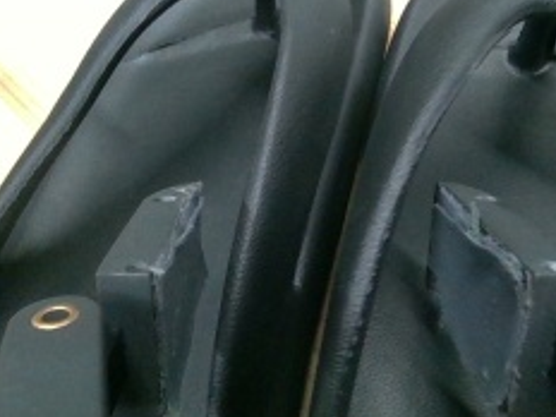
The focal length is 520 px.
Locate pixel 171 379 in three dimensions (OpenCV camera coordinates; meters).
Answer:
(-0.015, 0.024, 0.074)

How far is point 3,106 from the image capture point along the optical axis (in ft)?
0.755

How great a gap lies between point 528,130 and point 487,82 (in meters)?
0.020

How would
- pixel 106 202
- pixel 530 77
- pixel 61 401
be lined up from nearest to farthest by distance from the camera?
pixel 61 401
pixel 530 77
pixel 106 202

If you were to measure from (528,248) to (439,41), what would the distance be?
0.039 metres

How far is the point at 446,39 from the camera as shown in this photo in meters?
0.089

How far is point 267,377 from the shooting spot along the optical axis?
8.1cm

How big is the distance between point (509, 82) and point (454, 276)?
0.260 ft

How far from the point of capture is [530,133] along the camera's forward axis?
0.127 metres

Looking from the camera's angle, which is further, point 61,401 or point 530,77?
point 530,77

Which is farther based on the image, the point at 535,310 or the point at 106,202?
the point at 106,202

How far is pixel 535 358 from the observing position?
68 mm

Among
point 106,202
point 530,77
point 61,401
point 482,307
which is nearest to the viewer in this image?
point 61,401

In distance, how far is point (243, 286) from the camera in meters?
0.080

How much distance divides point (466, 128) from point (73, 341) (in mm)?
111

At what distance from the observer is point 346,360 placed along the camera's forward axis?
7.9 cm

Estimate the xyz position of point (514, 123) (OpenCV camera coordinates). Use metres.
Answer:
(0.059, -0.021, 0.131)

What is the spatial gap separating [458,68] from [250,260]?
4.6 cm

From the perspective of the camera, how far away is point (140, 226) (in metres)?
0.081

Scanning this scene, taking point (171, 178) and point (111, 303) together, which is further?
point (171, 178)

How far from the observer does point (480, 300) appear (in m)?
0.077

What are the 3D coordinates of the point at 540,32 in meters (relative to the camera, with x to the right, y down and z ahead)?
(0.071, -0.047, 0.139)
